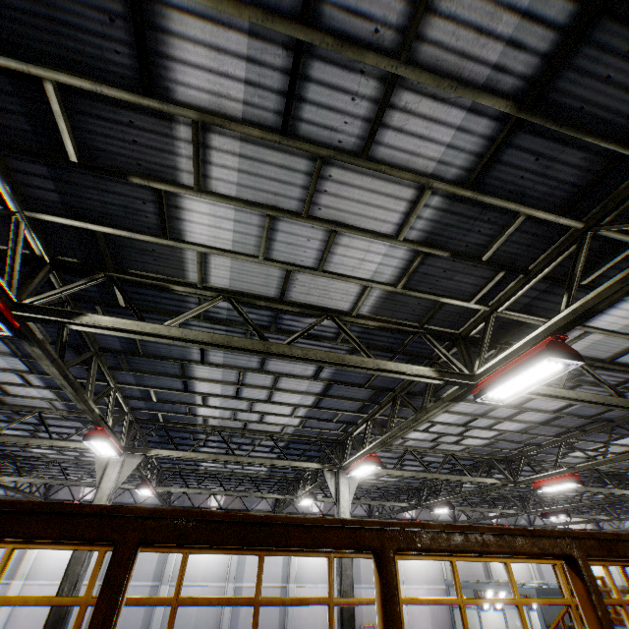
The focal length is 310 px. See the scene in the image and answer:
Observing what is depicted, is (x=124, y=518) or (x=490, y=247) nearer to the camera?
(x=124, y=518)

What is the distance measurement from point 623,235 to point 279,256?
16.3 feet

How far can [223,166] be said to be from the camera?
387 cm

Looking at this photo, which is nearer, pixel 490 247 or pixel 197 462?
pixel 490 247

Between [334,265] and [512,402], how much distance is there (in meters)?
7.68

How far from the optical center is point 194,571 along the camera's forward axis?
2025 centimetres

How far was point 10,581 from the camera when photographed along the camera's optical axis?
18.0 meters

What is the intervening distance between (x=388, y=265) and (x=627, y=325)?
5.22 metres

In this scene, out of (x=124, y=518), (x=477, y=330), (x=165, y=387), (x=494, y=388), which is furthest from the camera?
(x=165, y=387)

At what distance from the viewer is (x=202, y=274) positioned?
17.6ft

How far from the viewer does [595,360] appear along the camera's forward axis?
7.17 metres

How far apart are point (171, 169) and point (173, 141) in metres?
0.37

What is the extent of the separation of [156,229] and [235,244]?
44.9 inches

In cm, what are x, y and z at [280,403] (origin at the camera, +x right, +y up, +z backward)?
(-103, -271, -959)

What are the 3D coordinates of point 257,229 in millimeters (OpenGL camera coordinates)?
(-825, 1242, -4594)

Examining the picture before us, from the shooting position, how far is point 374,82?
315cm

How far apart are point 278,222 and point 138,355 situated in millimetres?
5189

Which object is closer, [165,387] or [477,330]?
[477,330]

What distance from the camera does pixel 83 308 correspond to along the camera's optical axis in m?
6.15

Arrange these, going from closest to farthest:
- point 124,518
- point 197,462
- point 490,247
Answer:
point 124,518 → point 490,247 → point 197,462

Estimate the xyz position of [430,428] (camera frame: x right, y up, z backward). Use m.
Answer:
(4.06, -3.95, -10.95)

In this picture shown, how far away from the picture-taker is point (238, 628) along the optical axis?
1925 centimetres

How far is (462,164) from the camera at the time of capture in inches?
149
